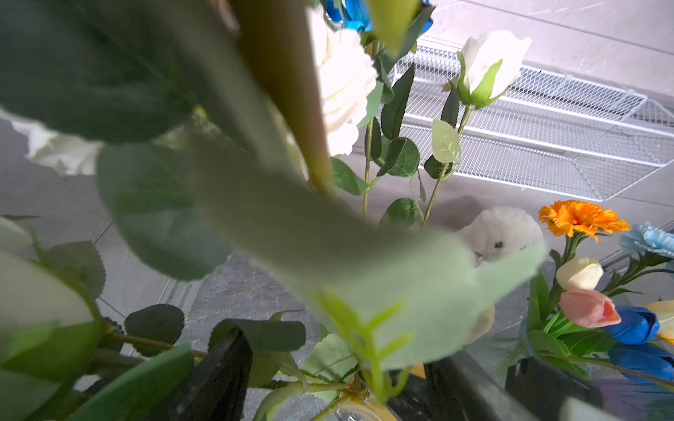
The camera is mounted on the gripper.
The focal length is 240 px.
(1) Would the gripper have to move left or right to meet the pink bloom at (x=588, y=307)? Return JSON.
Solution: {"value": "right"}
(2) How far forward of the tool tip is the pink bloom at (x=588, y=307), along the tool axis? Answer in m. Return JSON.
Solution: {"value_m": 0.103}
